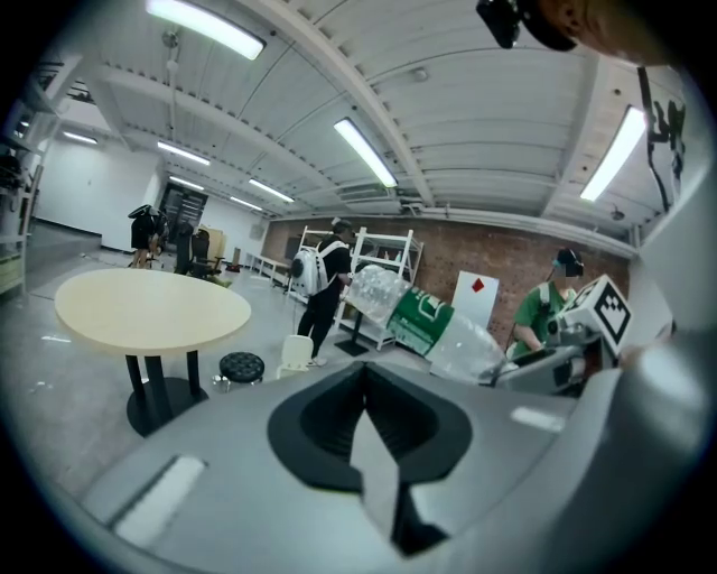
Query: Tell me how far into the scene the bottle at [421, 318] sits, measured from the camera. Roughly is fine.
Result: The depth is 16 cm.
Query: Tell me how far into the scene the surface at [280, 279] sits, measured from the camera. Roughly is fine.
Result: The depth is 523 cm.
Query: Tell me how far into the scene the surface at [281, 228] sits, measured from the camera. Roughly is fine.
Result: The depth is 539 cm.
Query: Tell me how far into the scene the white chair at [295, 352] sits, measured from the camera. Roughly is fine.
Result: The depth is 93 cm.
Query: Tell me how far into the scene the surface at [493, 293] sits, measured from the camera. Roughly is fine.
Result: The depth is 172 cm.
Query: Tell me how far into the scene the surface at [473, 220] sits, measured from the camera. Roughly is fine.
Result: The depth is 225 cm.
